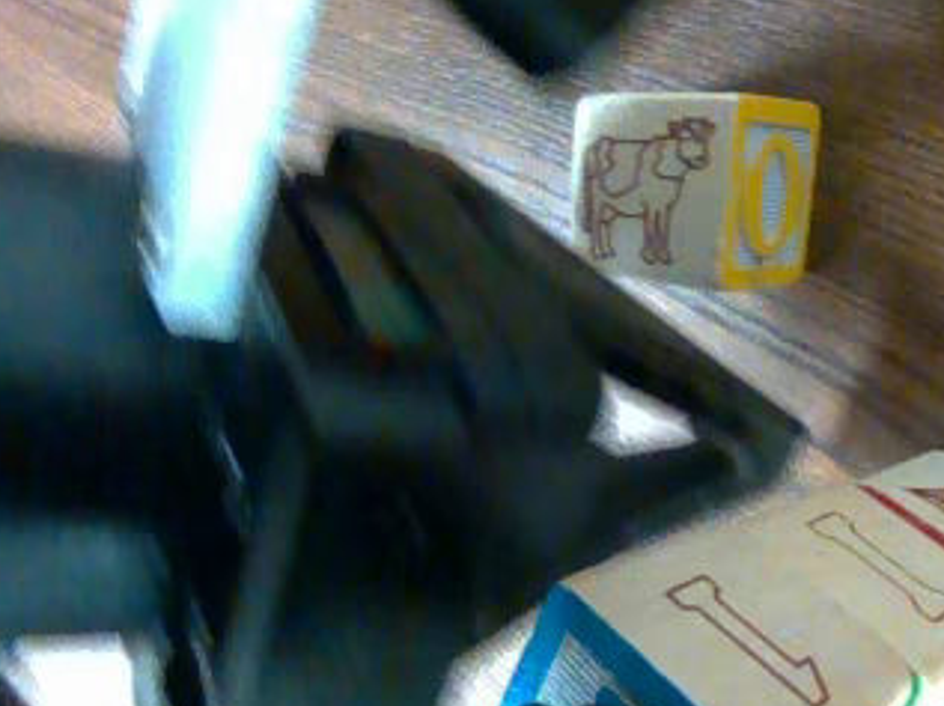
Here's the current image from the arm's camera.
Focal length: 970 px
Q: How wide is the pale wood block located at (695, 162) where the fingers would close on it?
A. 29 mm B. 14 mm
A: A. 29 mm
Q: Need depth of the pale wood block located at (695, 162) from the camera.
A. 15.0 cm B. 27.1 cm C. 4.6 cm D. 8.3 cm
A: A. 15.0 cm
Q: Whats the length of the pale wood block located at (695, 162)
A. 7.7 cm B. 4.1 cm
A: B. 4.1 cm
